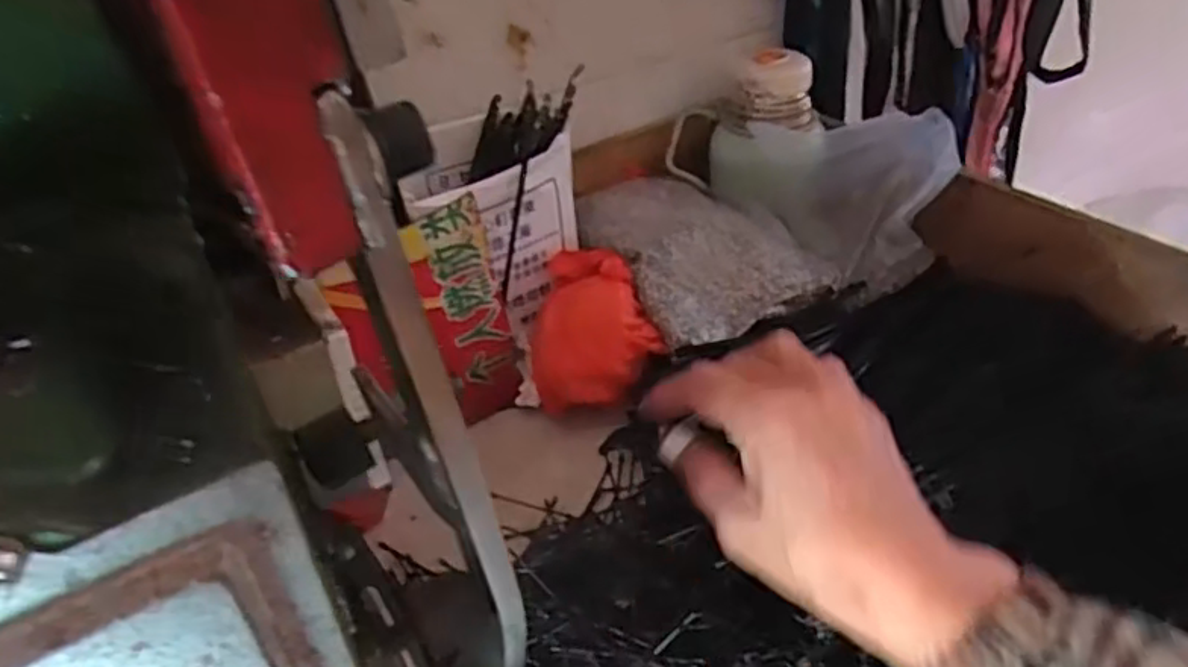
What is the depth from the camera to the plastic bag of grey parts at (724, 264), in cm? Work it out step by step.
Edges: (576, 199), (839, 279)
Physical span across the line of sight ~ 18.7 cm
Apparent span = sqrt((839 - 576)**2 + (279 - 199)**2) = 275 px
Focal length ~ 840 px
Distance = focal length * physical span / apparent span = 840 * 18.7 / 275 = 57.1 cm
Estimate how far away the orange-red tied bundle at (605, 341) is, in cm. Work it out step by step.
Edges: (597, 248), (597, 407)
Physical span across the line of sight ~ 10.3 cm
Apparent span = 407 - 248 = 159 px
Distance = focal length * physical span / apparent span = 840 * 10.3 / 159 = 54.4 cm
